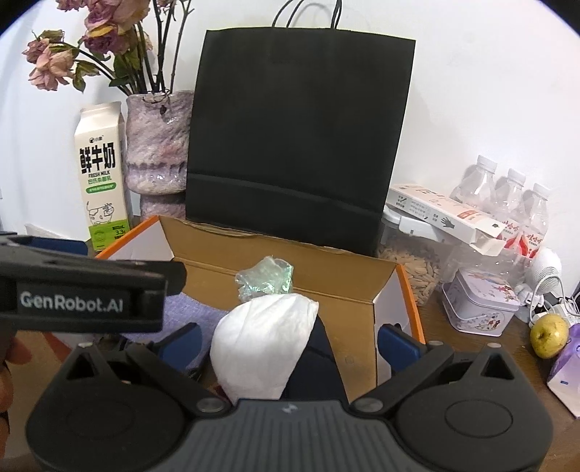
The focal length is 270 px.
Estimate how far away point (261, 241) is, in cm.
32.5
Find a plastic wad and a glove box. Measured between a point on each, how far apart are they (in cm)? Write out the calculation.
Plastic wad: pixel (264, 277), depth ≈ 27.8 cm
Glove box: pixel (446, 214), depth ≈ 25.9 cm
Gap in the image plane ≈ 21.0 cm
Depth gap = 27.8 − 25.9 = 1.9 cm
Total distance = √(gap in the image plane² + depth gap²) = √(21.0² + 1.9²) = 21.1 cm
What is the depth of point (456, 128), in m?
0.305
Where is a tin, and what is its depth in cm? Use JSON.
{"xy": [478, 305], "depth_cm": 28.5}
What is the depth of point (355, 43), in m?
0.200
